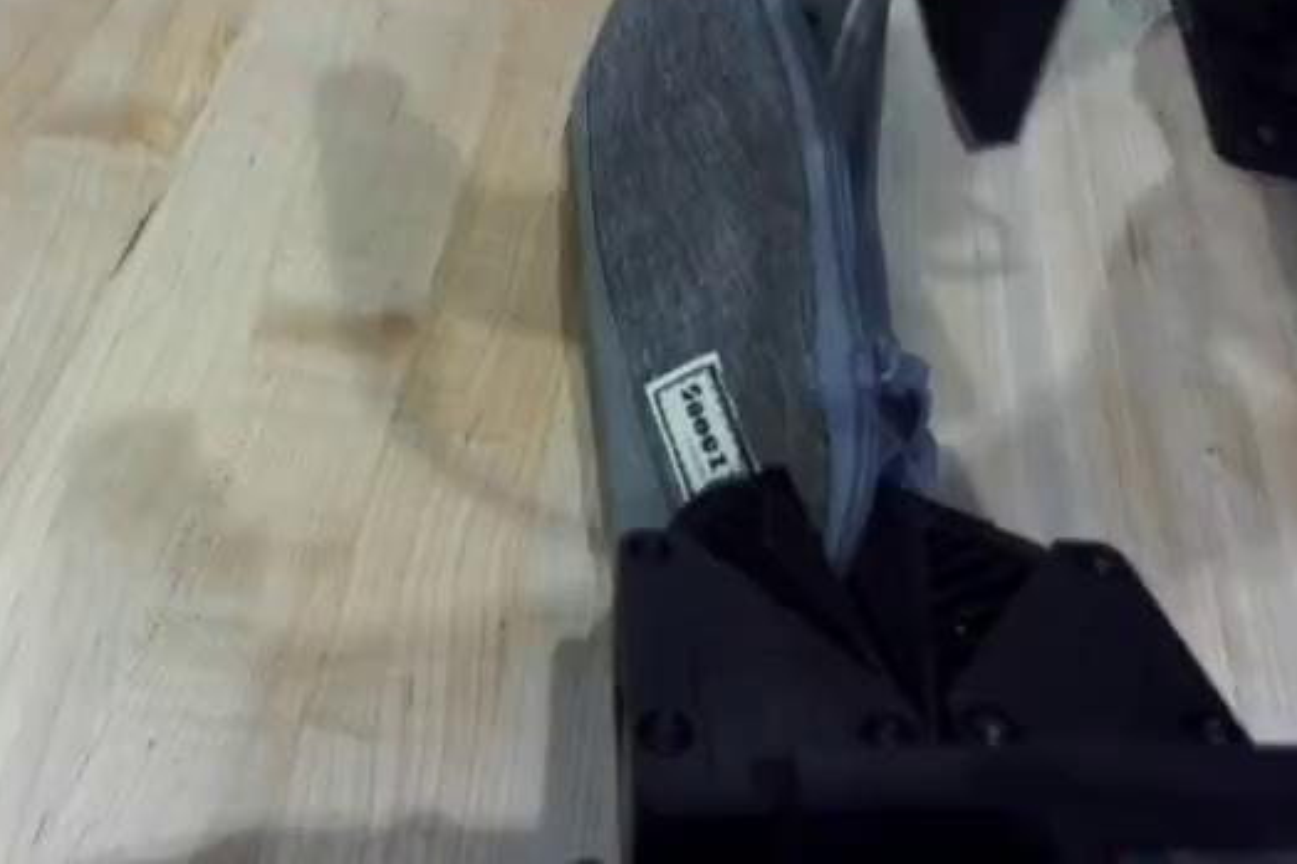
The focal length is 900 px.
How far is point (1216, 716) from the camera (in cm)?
13.0
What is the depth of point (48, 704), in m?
0.21
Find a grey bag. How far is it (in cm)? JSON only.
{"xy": [756, 372], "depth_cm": 21.1}
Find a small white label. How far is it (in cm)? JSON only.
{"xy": [694, 409], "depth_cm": 21.9}
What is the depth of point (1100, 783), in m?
0.10
